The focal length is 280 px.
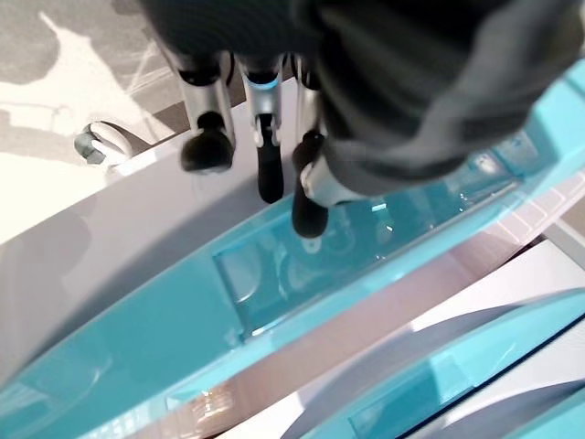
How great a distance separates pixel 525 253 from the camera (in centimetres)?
24.0

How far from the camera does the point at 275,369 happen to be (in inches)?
9.26

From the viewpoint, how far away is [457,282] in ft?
0.787

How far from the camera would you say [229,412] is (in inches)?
8.95

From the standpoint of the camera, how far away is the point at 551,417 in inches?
6.84

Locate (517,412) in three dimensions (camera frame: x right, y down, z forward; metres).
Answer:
(0.146, 0.108, 0.181)

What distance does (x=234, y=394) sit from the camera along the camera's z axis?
23.3cm

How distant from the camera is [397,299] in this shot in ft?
0.792

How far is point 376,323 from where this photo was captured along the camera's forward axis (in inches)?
9.25

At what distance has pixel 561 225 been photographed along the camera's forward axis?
0.249m
